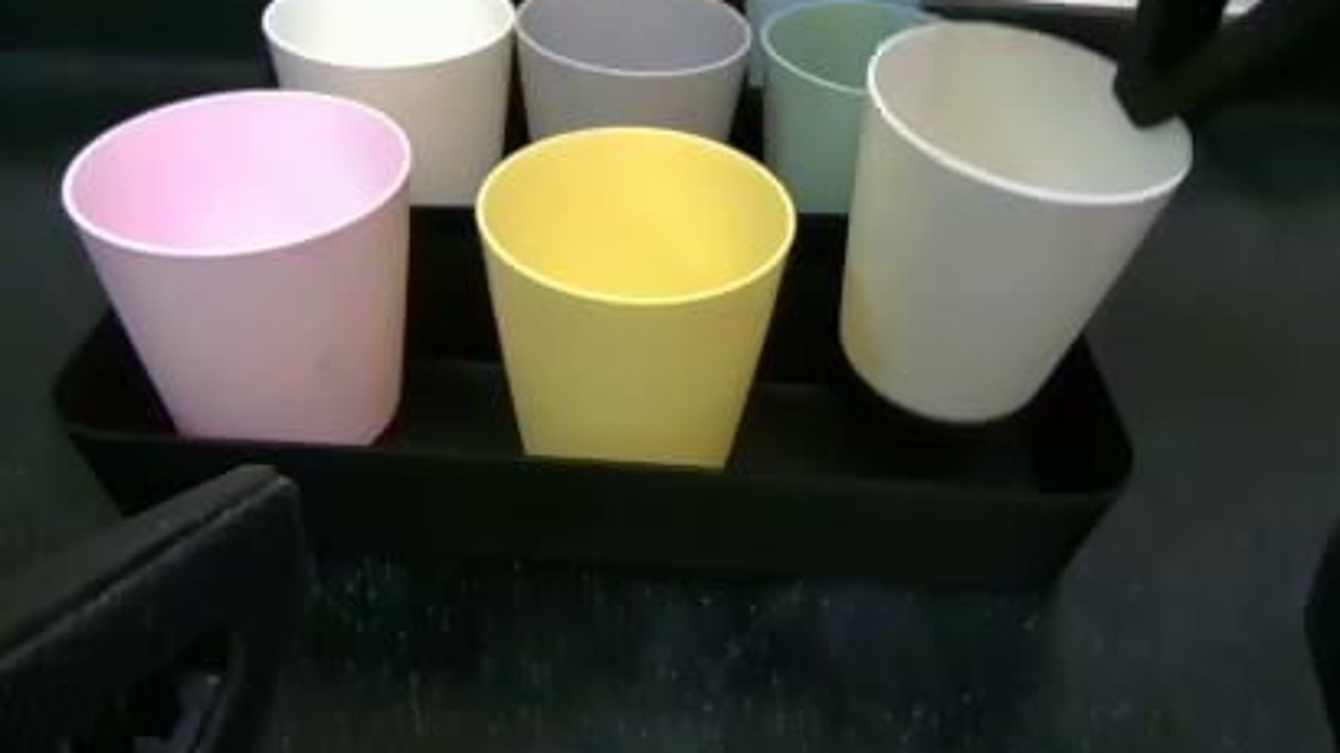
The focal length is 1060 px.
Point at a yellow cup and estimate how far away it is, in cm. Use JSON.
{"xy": [633, 220], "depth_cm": 31.0}
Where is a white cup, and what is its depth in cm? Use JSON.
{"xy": [968, 214], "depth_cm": 23.9}
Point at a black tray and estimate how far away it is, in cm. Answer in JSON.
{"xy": [860, 492], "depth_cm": 26.4}
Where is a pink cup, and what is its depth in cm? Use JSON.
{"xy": [234, 198], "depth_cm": 29.9}
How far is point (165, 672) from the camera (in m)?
0.077
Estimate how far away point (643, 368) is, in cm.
25.5
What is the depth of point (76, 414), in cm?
26.0
